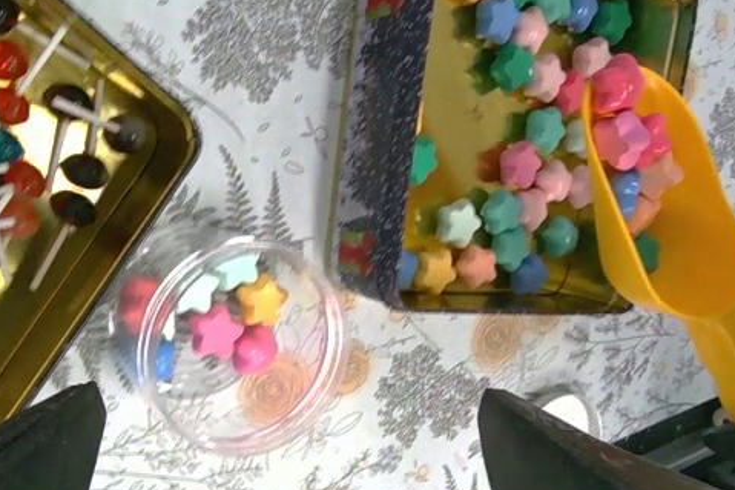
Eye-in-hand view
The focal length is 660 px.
gripper tip distance to the yellow scoop: 23.9 cm
